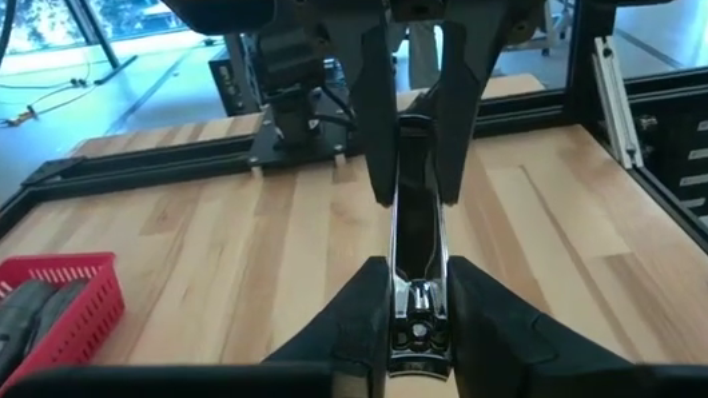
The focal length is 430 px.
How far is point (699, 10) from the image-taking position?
3.04m

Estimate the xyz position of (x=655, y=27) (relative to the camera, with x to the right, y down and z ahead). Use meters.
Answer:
(2.140, -1.221, 2.918)

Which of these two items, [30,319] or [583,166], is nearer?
[30,319]

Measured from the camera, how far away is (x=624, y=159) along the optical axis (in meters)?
0.44

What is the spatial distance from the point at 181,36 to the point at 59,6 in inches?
40.35

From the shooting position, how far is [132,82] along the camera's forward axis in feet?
12.76

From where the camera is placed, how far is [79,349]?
1.125ft

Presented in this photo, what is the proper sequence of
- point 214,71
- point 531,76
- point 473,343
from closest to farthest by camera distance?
point 473,343 < point 531,76 < point 214,71

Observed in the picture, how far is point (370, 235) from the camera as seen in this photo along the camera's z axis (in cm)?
42.6

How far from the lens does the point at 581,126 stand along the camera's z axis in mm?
522

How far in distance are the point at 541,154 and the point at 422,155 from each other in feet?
1.37

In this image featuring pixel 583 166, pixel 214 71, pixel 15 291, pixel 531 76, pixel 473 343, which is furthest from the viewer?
pixel 214 71

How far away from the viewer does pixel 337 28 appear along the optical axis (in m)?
0.12

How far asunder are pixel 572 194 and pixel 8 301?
0.52 m

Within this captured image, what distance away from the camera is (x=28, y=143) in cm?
311.0

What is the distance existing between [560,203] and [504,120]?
0.16m

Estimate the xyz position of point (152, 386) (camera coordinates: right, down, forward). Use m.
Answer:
(-0.016, 0.015, 0.035)

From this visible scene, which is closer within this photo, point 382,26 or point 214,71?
point 382,26

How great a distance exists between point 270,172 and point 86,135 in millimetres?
3047

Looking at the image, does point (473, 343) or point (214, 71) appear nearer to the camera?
point (473, 343)

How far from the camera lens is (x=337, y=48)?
123mm

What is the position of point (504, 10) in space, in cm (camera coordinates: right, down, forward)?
(4.1, -5.1, 11.5)

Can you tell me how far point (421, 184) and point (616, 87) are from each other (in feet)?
1.48
